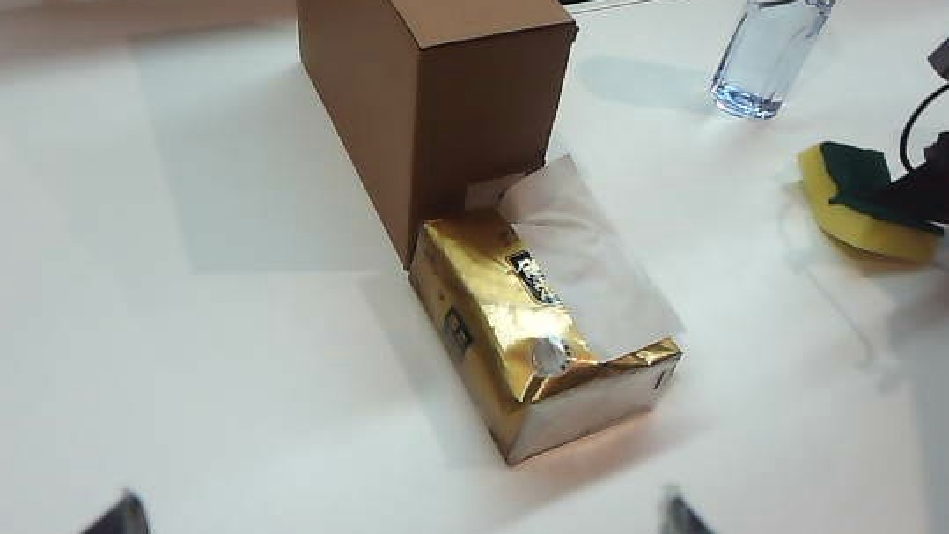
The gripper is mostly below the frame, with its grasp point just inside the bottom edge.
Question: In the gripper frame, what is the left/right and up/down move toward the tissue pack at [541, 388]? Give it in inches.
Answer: Right 1.5 inches, down 7.6 inches.

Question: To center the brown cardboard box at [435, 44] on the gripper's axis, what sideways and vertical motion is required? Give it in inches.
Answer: Left 0.6 inches, down 1.6 inches.

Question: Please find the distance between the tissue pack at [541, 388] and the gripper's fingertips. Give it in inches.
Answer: 12.2 inches.

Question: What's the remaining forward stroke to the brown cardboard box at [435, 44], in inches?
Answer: 12.5 inches.

